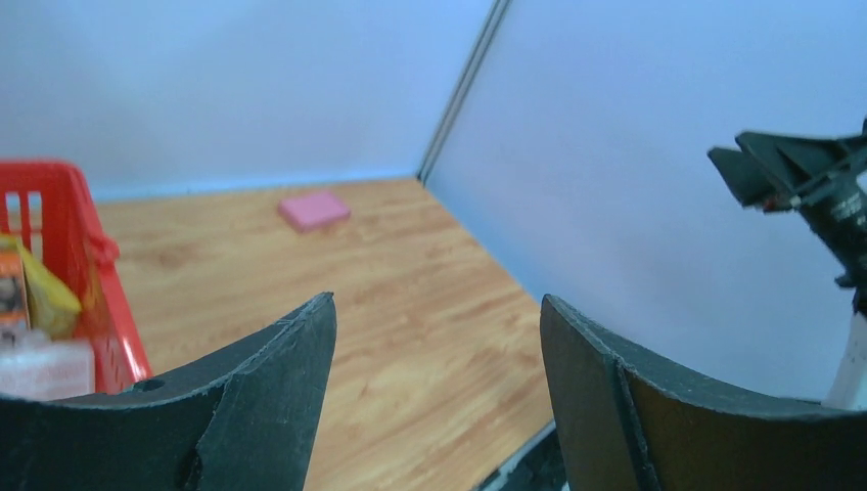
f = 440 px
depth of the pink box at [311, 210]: 92.5 centimeters
